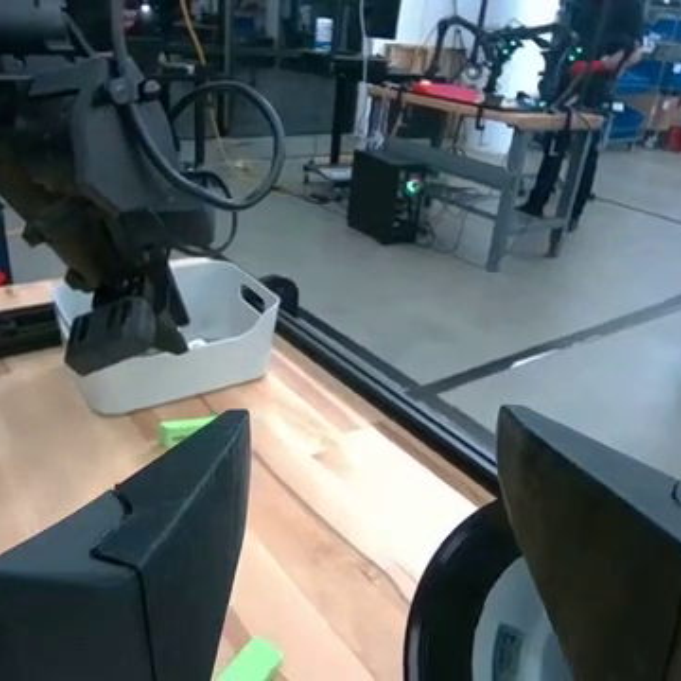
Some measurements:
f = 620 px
how far left right up down to get on the green eraser seen at 261,649
Report lengths in mm. Answer: The offset is 48 millimetres to the left and 230 millimetres down.
Advance the TCP 100 millimetres along its approach direction: would it remain short of the green eraser seen at 261,649? Answer: Yes.
